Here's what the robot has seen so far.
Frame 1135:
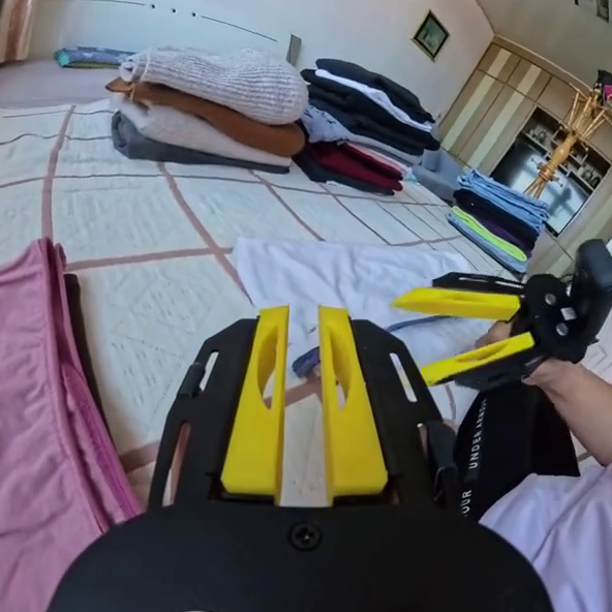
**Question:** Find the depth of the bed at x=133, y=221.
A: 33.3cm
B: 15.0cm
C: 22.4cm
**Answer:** A

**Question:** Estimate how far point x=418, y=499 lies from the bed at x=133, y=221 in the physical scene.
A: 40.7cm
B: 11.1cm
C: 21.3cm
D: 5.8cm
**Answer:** A

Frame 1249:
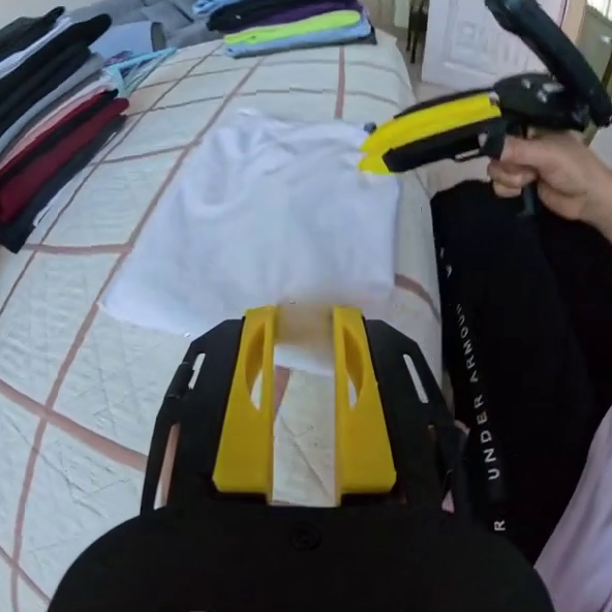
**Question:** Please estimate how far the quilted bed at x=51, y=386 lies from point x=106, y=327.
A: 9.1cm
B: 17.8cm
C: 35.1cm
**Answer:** A

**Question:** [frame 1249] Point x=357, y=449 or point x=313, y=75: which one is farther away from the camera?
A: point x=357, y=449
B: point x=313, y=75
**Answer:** B

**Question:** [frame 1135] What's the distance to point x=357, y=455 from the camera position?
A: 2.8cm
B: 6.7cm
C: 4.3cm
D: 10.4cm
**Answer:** B

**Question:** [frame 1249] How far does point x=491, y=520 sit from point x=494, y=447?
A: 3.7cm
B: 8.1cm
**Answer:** B

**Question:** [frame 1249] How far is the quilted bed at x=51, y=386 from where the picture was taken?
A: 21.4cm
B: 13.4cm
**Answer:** A

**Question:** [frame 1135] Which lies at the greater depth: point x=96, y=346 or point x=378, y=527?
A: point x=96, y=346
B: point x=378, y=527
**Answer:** A

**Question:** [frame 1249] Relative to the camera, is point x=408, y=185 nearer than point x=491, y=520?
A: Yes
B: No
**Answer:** B

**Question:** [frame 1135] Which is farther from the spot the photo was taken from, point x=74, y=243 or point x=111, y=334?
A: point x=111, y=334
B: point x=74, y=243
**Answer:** B

